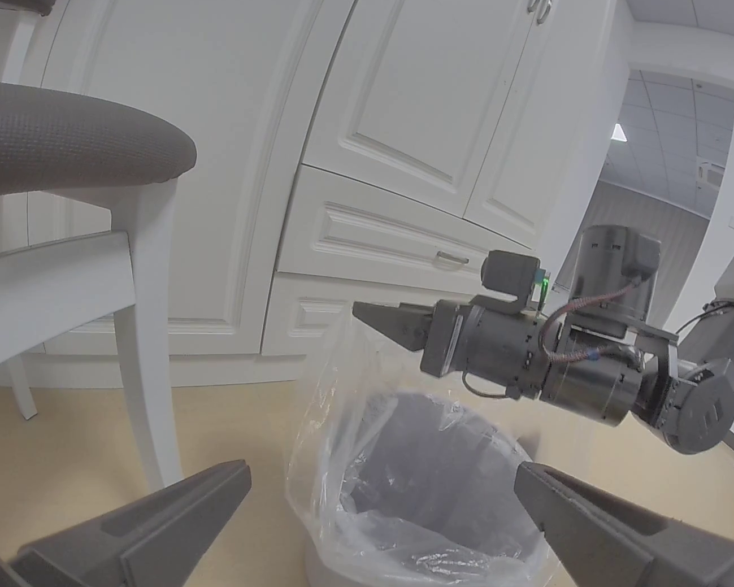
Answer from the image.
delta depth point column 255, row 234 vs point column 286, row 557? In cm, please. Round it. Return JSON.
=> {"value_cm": 17}
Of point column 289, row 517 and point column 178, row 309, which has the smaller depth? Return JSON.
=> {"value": "point column 289, row 517"}
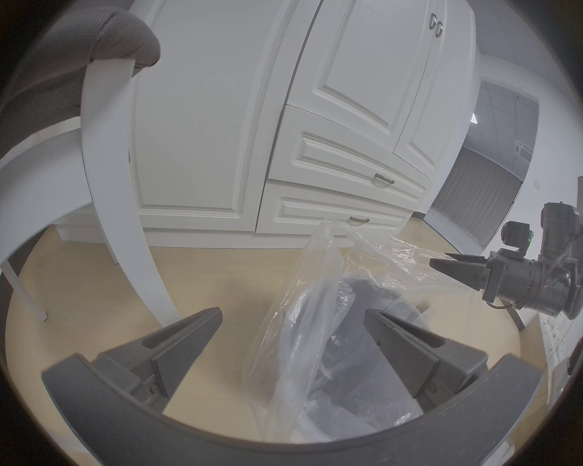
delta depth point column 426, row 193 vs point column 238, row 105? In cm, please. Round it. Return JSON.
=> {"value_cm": 37}
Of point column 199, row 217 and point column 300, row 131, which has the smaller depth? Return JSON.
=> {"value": "point column 300, row 131"}
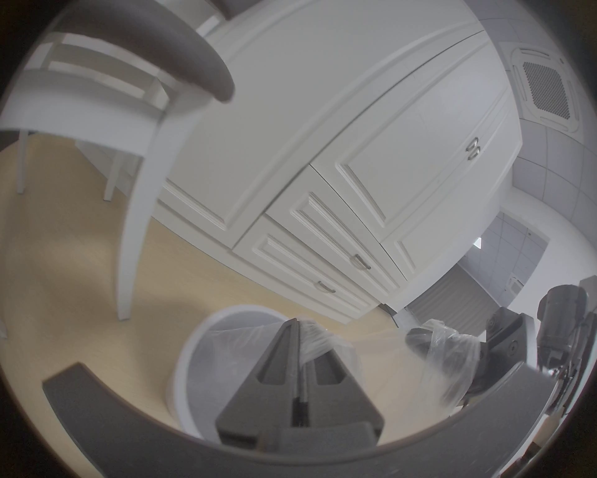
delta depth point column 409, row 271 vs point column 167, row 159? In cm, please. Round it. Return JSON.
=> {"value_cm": 59}
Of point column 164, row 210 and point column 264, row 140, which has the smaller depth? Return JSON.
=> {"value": "point column 264, row 140"}
